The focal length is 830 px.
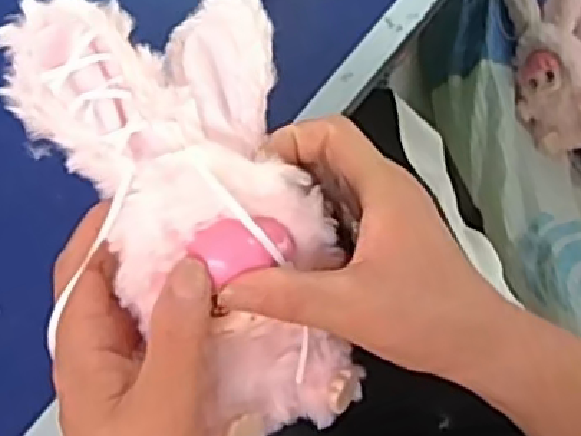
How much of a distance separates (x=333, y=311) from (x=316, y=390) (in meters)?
0.068

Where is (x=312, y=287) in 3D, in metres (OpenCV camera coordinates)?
(0.009, 0.028, 0.344)

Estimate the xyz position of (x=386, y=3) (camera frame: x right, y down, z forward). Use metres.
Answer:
(0.058, -0.130, 0.489)

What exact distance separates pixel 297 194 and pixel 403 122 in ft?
0.833

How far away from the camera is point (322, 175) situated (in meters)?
0.362

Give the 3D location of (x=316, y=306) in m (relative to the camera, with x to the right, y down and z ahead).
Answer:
(0.011, 0.036, 0.344)

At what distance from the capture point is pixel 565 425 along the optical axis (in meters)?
0.378

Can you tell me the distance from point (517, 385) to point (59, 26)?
0.833ft

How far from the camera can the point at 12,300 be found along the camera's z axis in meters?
0.442

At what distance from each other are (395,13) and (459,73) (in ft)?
1.702

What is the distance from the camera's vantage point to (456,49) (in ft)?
3.288

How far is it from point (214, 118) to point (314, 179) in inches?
2.08

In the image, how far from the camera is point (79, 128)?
0.357 meters

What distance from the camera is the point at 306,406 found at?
401 millimetres

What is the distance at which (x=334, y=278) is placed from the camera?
346 millimetres

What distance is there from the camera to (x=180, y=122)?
0.363 metres

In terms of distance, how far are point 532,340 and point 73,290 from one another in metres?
0.199

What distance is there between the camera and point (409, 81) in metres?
1.050
